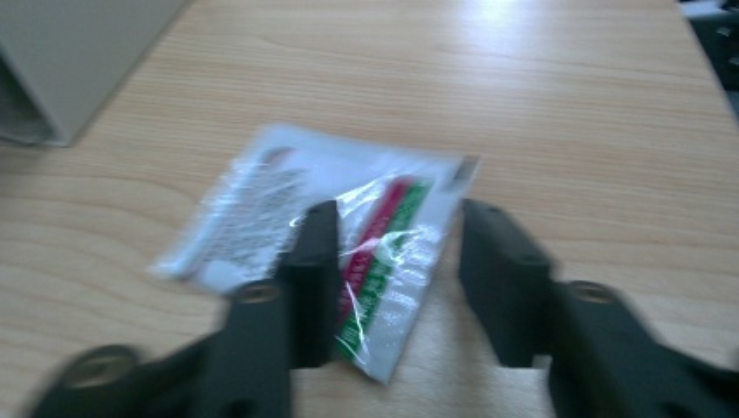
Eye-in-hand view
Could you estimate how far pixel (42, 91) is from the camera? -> around 5.9 inches
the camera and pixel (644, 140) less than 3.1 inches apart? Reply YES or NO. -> NO
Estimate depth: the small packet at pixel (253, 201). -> around 5.5 inches
